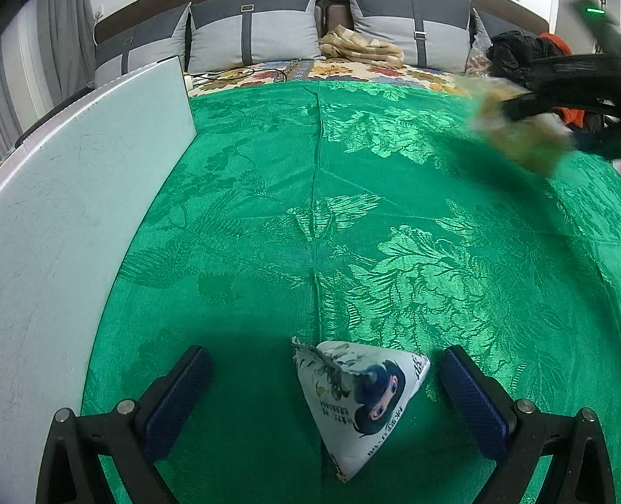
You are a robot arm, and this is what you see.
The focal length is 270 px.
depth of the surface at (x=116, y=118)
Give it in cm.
12.8 cm
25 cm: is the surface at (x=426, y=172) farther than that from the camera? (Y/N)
N
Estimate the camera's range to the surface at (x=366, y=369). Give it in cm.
7.6 cm
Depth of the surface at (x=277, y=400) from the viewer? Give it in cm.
9.7 cm
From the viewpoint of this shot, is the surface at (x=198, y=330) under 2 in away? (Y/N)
N
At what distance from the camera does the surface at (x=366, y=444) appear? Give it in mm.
71 mm
